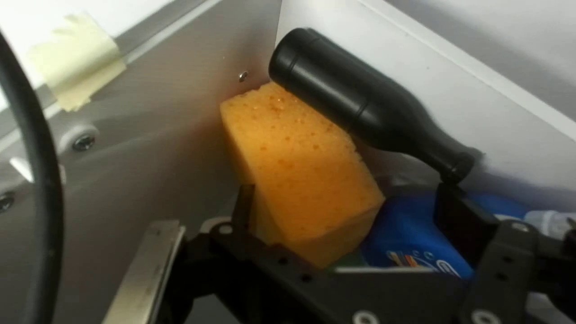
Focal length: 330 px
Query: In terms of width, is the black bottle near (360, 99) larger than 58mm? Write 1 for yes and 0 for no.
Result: 0
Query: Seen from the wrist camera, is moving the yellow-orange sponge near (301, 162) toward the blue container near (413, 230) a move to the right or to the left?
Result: right
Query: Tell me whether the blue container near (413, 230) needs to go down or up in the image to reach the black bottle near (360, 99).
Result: up
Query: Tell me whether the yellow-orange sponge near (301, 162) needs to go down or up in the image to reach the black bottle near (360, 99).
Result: up
